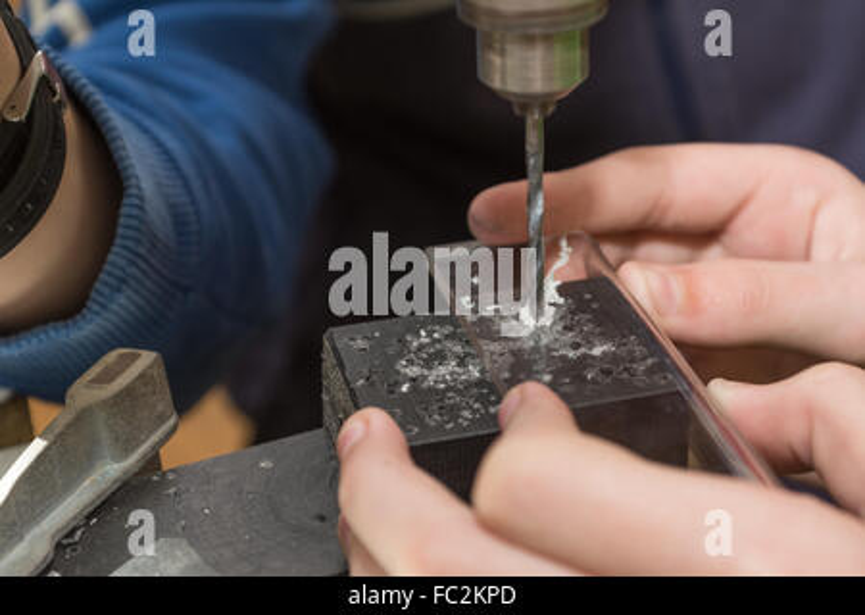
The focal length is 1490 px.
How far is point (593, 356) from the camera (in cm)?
34.3
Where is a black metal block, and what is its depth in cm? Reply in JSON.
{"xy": [493, 364], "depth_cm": 34.3}
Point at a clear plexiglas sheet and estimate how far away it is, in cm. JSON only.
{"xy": [593, 352], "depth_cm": 34.5}
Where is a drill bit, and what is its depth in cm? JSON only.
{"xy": [537, 196], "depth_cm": 34.4}
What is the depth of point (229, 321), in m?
0.496
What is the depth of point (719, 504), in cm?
28.6
